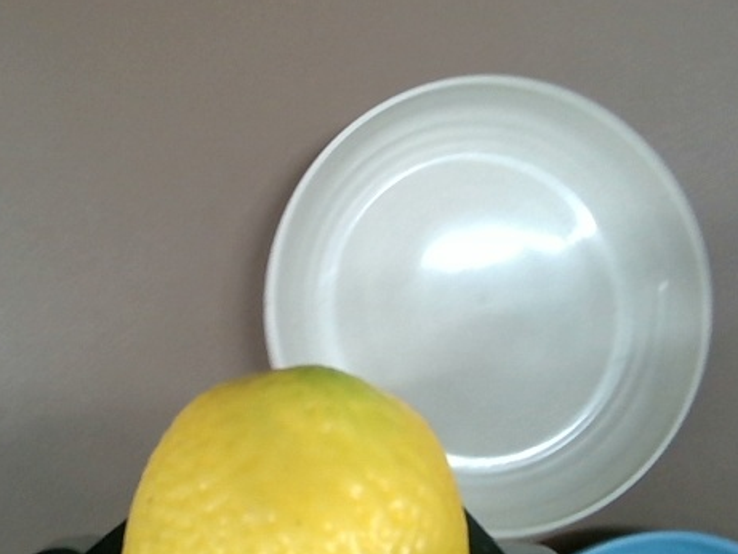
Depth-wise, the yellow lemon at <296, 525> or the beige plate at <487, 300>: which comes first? The yellow lemon.
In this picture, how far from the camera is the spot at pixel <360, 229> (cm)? 27 centimetres.
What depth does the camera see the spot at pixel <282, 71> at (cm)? 28 centimetres.
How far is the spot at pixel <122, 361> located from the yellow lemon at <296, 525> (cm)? 19 centimetres.
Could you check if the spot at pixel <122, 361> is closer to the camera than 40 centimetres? Yes.
